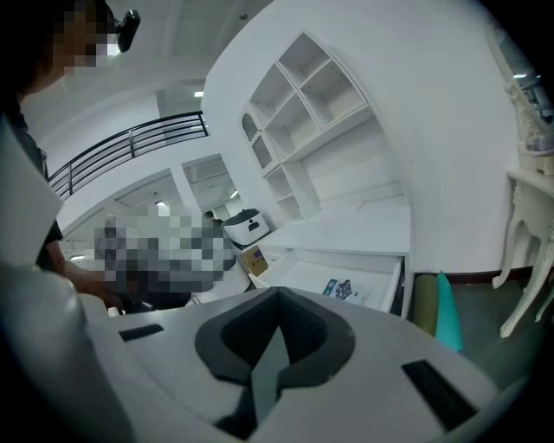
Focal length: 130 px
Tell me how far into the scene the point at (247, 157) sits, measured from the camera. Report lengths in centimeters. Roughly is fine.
167 cm
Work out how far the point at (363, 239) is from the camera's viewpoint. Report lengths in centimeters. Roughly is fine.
44 cm
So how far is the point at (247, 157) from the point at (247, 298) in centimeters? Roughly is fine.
189 cm
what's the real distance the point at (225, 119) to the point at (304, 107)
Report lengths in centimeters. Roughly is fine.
151 cm
